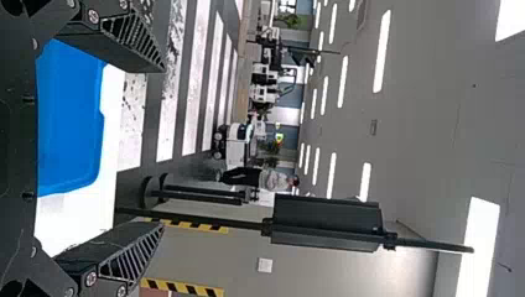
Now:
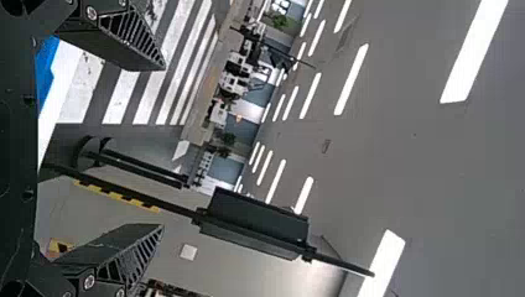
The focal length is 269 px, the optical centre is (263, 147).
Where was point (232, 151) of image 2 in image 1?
[279, 159]
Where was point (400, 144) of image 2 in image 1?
[459, 100]
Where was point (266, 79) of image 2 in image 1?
[294, 80]
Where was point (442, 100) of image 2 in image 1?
[498, 38]
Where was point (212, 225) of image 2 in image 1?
[281, 233]
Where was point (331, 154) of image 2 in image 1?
[382, 133]
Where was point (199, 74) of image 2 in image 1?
[230, 95]
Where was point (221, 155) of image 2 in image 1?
[269, 165]
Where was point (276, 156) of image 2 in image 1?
[324, 152]
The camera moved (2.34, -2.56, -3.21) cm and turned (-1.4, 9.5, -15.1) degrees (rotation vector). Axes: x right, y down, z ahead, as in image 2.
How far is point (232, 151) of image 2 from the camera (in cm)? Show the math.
In image 1: (279, 159)
Lens distortion: small
Corrected for the turn = (279, 159) rotated by (1.4, -9.5, 15.1) degrees = (232, 150)
Shift in y = 150 − 151 = -1 px, too small to triangulate
Depth by eye ≈ 1230.6 cm
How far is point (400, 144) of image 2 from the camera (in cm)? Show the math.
In image 1: (459, 100)
Lens distortion: small
Corrected for the turn = (459, 100) rotated by (1.4, -9.5, 15.1) degrees = (404, 140)
Shift in x = 404 − 400 = 4 px, too small to triangulate
Depth by eye ≈ 257.5 cm
